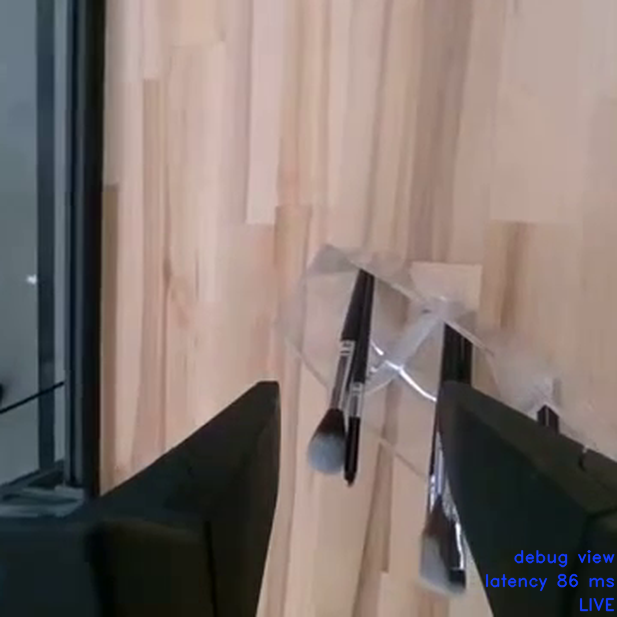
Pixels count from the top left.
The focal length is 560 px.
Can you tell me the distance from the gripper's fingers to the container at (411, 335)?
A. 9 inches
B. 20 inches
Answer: A. 9 inches
